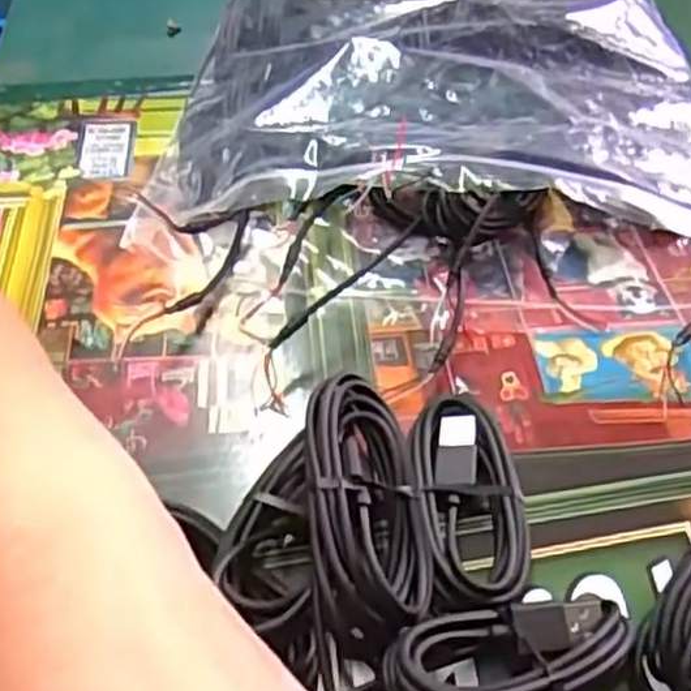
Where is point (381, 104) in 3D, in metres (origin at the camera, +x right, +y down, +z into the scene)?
(0.015, -0.099, 0.349)

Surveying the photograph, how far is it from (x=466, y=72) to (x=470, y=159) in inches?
2.86

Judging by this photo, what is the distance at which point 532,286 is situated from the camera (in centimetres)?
35.6

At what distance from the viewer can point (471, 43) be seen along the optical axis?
383mm

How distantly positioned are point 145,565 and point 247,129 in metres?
0.201

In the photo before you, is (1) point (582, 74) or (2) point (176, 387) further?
(1) point (582, 74)

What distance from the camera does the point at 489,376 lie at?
32.7 centimetres

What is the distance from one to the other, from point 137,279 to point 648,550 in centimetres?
22.1

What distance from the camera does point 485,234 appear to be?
0.357 meters

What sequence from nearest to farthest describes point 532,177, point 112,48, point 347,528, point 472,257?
point 347,528
point 532,177
point 472,257
point 112,48

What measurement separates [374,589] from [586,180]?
0.162m

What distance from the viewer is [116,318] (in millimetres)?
348

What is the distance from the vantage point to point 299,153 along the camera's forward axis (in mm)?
325

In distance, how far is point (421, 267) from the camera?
36.7 cm

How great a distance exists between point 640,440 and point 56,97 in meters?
0.335

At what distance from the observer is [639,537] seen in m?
0.283

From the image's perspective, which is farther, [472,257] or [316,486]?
[472,257]

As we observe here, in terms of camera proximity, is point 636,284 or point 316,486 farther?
point 636,284

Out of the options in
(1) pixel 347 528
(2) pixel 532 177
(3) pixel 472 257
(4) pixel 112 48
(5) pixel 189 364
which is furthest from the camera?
(4) pixel 112 48

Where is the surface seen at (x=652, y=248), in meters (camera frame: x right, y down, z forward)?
(0.136, -0.043, 0.372)

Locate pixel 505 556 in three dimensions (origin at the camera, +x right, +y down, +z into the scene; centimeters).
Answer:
(5.0, 6.5, 27.5)

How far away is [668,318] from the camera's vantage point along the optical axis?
34.3cm

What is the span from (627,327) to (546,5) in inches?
6.73
